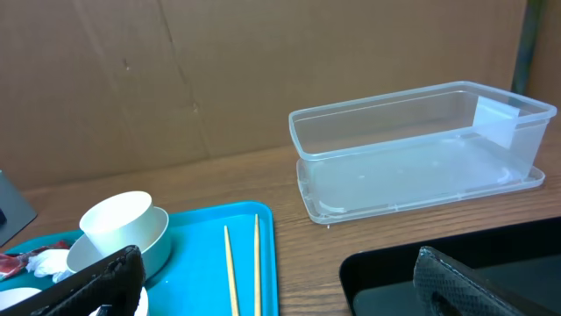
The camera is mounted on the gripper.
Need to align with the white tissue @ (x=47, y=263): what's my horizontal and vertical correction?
left 11.4 inches, down 7.8 inches
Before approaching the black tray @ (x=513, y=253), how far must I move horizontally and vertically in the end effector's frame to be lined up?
right 9.0 inches, down 5.1 inches
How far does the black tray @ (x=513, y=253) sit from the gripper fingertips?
about 11.8 inches
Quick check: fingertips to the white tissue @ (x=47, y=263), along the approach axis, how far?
about 7.6 inches
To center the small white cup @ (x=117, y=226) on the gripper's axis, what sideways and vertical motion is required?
left 6.8 inches, down 4.8 inches
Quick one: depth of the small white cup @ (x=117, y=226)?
about 11.9 inches
